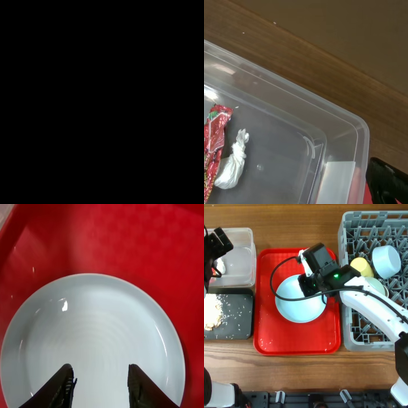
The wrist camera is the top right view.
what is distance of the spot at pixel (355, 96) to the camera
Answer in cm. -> 39.5
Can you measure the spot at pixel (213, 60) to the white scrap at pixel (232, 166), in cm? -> 14.3
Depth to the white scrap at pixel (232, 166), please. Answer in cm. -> 23.0
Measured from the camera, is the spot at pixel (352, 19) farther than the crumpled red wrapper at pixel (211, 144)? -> yep
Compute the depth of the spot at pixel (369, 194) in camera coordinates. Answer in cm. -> 30.1
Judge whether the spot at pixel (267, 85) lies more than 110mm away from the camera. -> yep
